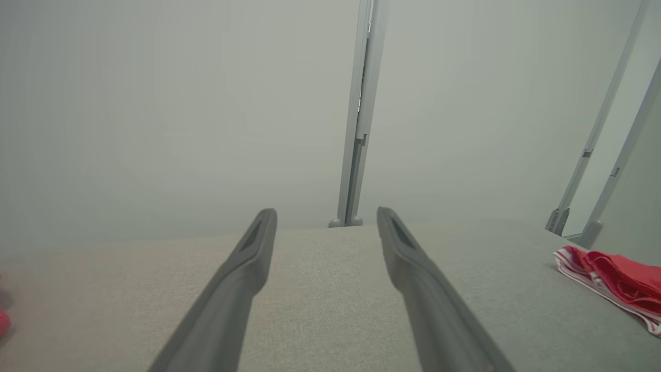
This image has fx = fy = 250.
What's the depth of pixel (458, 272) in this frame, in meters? 0.367 m
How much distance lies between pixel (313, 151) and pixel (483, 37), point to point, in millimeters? 597 mm
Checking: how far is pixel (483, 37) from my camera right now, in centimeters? 72.8 cm
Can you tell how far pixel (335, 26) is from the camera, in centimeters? 61.3 cm
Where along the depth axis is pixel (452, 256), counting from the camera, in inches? 16.0 in
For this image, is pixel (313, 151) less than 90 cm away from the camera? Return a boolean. true
